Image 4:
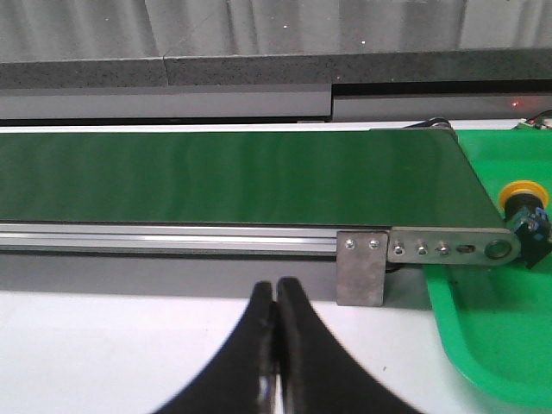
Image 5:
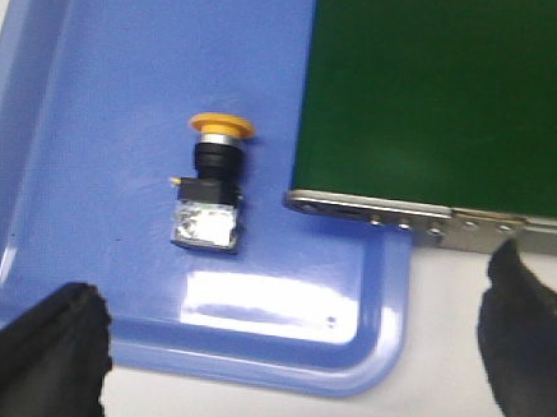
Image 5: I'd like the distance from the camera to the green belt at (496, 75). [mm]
310 millimetres
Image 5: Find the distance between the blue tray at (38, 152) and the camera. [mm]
402 millimetres
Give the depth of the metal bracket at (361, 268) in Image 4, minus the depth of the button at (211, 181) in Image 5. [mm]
-49 millimetres
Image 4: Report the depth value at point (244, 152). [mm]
387 millimetres
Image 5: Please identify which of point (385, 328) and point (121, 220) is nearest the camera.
point (385, 328)
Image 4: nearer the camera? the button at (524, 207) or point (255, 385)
point (255, 385)
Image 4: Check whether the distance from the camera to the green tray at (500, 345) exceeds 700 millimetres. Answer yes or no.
no
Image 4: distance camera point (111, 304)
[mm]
336 millimetres
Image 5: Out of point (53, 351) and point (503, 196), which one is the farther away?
point (503, 196)
